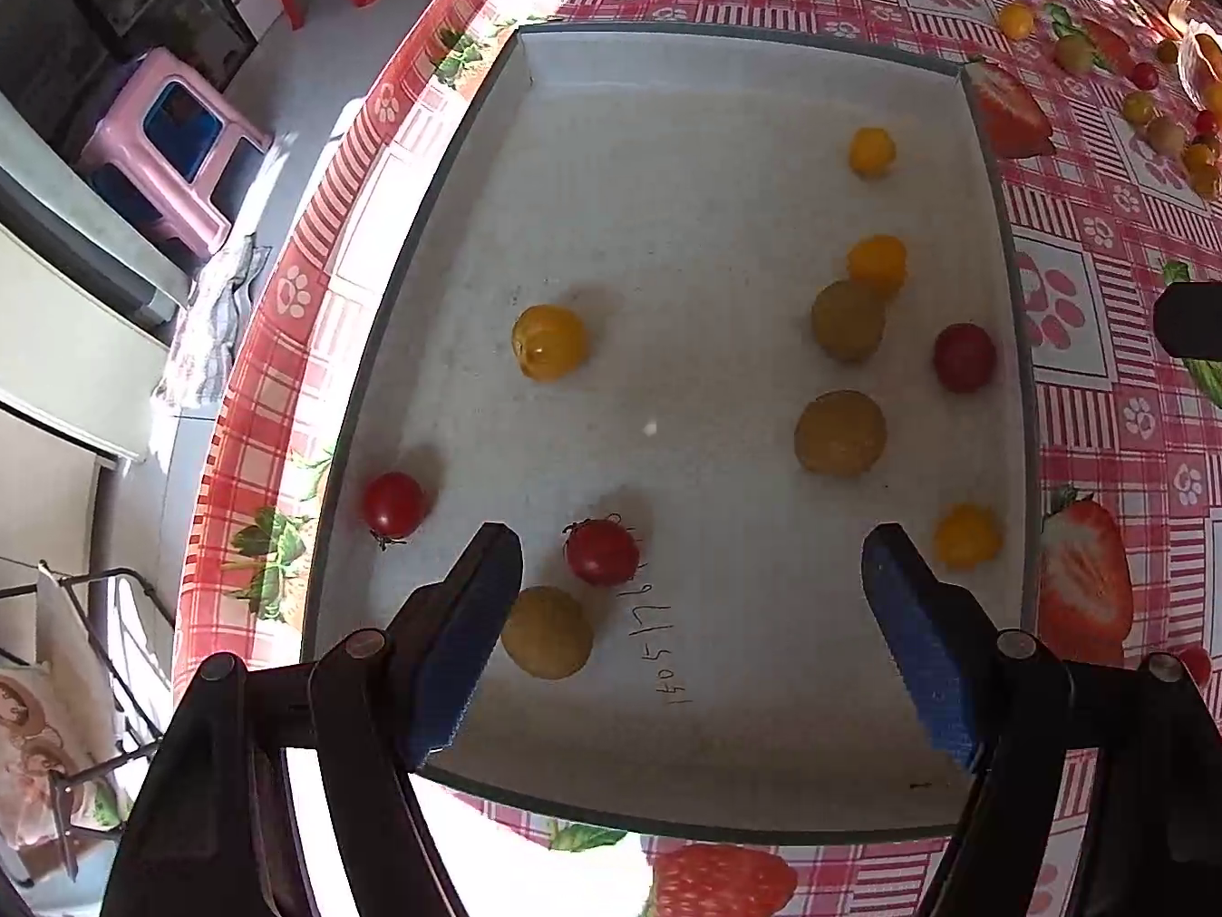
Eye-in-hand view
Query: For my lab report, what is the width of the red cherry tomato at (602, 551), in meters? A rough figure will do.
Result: roughly 0.02 m
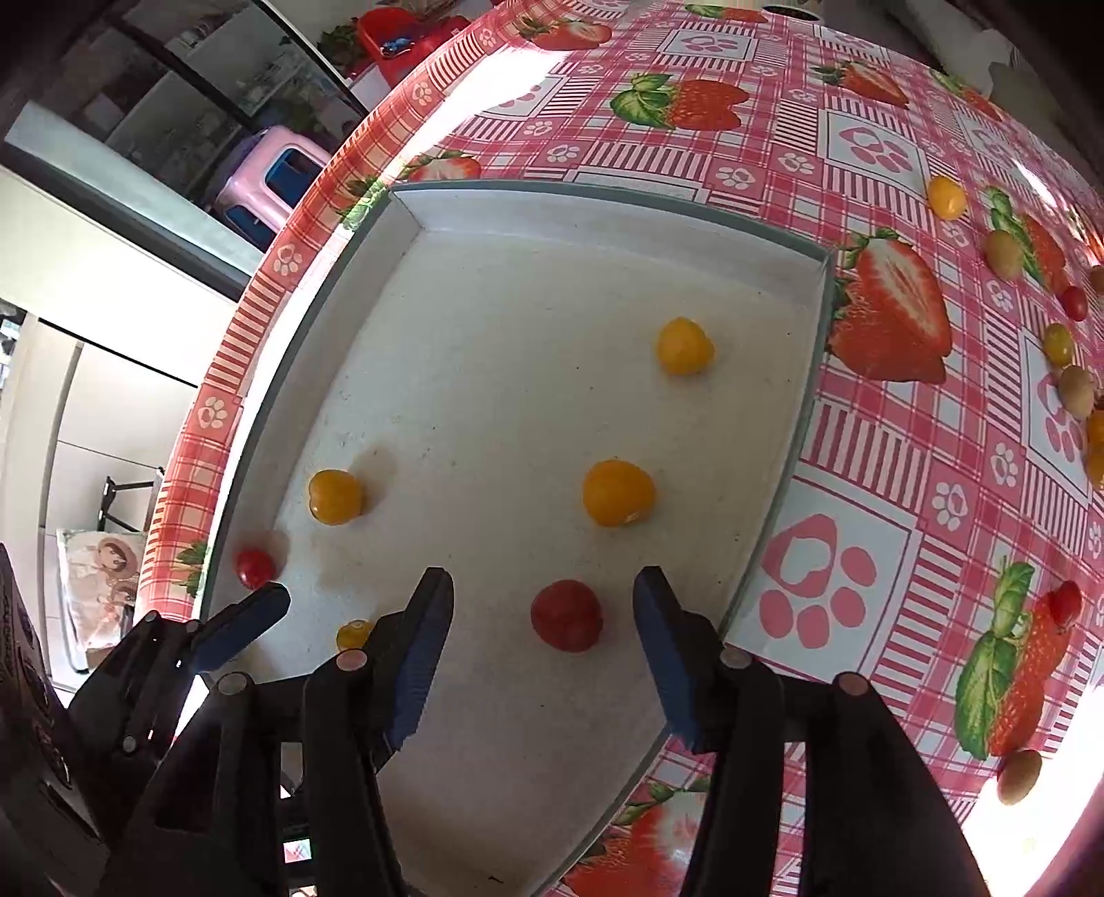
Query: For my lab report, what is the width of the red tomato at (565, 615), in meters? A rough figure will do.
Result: roughly 0.02 m
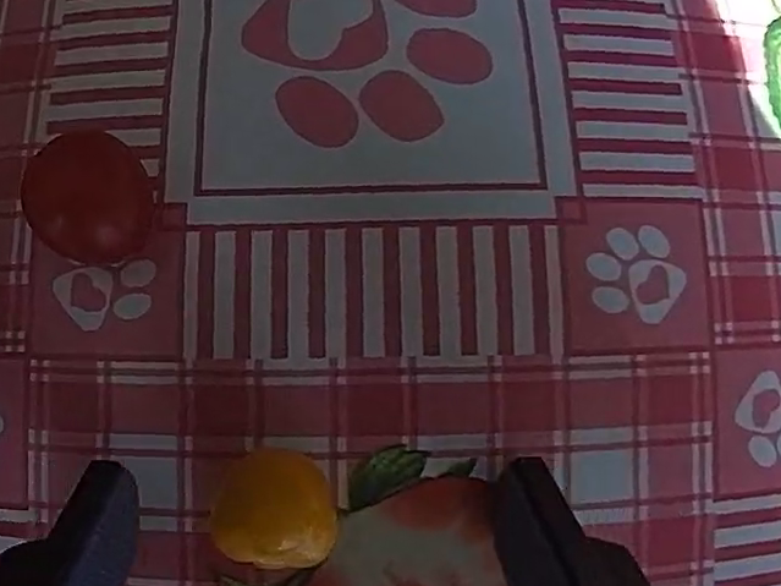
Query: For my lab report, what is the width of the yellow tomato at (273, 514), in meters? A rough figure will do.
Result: roughly 0.02 m
